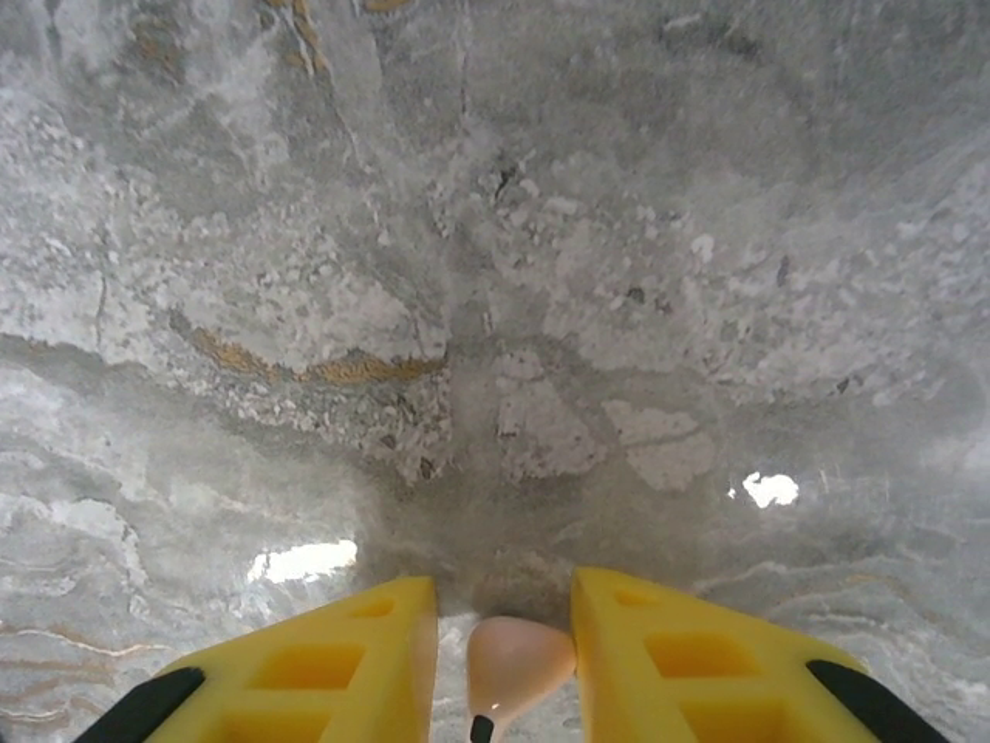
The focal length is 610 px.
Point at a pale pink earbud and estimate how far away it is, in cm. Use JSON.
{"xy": [520, 658], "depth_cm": 8.8}
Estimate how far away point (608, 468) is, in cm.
8.7
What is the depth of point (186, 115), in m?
0.08
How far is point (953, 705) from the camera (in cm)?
9.3
